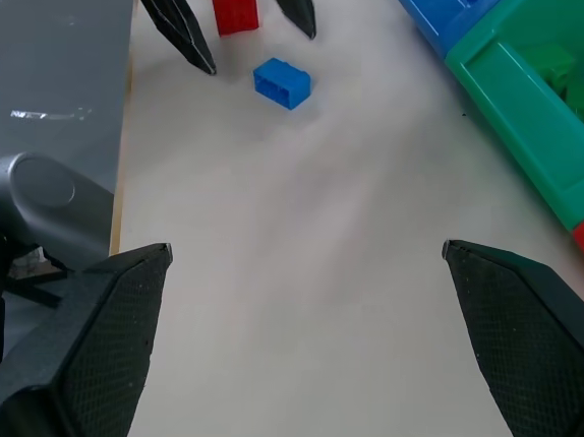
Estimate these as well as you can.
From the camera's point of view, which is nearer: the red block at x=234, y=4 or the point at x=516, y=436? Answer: the point at x=516, y=436
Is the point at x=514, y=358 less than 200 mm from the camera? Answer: yes
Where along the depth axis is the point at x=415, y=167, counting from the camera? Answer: about 223 mm
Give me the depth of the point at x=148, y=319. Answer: about 85 mm
